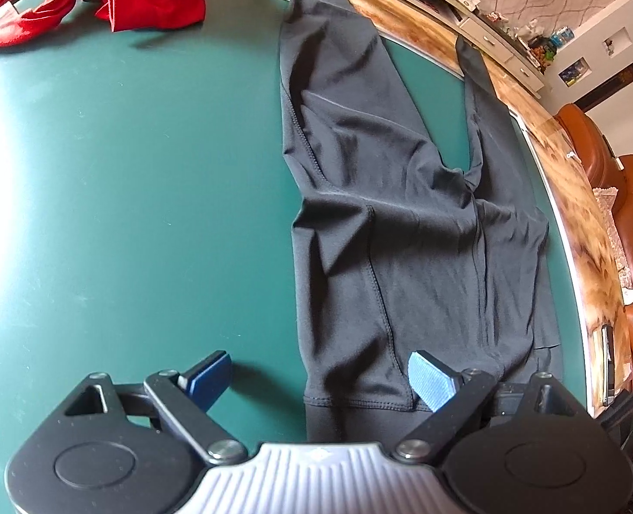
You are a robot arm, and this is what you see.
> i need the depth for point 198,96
0.203 metres
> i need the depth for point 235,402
0.150 metres
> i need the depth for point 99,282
0.140 metres
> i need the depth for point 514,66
1.706 metres
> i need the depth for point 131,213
0.159 metres
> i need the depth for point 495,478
0.042 metres
